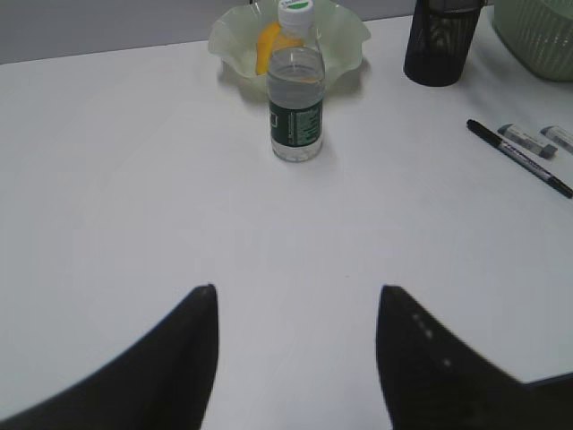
Report the point-to-point distance between the point at x=477, y=251 and the point at x=481, y=55. Answer in inches. No need to be exact. Format: JSON
=> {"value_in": 14}
By what amount is the point at x=481, y=55 deeper than the point at x=3, y=390 in inches? No need to be exact. Format: JSON
=> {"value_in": 12}
Could you estimate how much farther the point at x=96, y=21 is from the camera than the point at x=363, y=167 in inches? No need to be exact. Format: JSON
=> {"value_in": 5}
For the log: distance between the point at x=3, y=390 and the point at x=387, y=155 in inches? No need to be exact. Format: JSON
=> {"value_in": 17}
depth from camera for the point at x=233, y=330
Answer in inches. No need to be exact. Format: JSON
=> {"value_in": 15}
